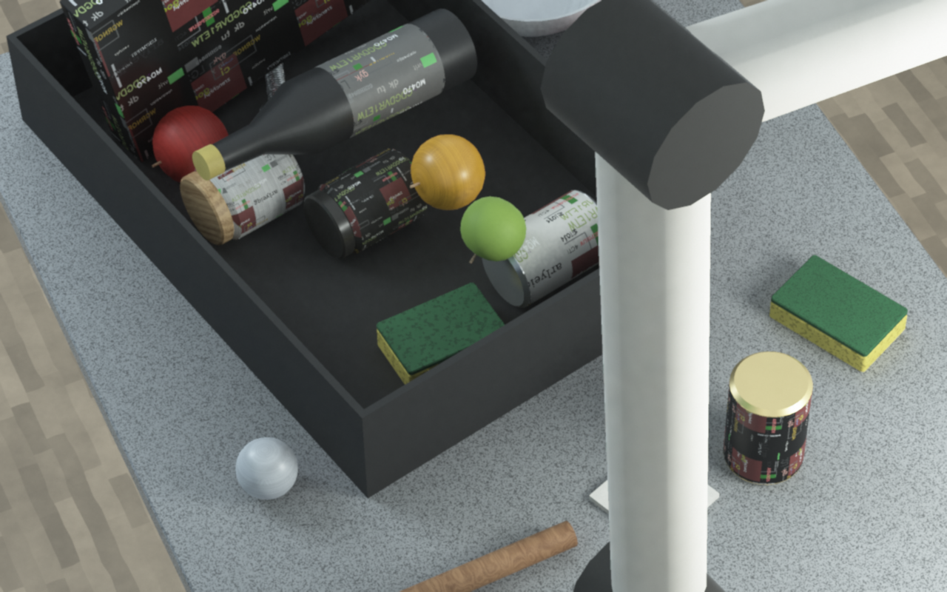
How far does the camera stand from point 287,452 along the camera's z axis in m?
2.589

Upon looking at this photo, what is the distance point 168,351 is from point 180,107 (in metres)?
0.260

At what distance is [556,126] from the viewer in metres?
2.838

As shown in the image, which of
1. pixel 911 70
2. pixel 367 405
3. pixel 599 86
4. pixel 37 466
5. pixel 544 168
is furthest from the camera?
pixel 911 70

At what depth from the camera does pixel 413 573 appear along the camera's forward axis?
2561mm

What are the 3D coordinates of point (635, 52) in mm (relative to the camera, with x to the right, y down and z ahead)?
(104, -157, 1849)

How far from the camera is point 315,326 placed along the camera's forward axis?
2740mm

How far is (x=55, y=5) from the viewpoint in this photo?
438.6cm

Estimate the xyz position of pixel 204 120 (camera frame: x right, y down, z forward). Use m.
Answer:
(-0.263, -0.171, 2.813)

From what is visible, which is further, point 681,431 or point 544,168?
point 544,168

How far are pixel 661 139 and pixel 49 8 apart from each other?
2692 millimetres

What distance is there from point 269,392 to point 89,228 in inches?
10.99

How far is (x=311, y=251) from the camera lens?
9.189 ft

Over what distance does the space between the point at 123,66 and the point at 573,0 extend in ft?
1.683

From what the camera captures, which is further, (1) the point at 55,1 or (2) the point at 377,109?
(1) the point at 55,1

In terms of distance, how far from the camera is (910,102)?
423.3 cm

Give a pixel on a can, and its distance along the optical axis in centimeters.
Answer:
(767, 417), 253.6 centimeters

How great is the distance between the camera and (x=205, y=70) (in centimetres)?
285.4
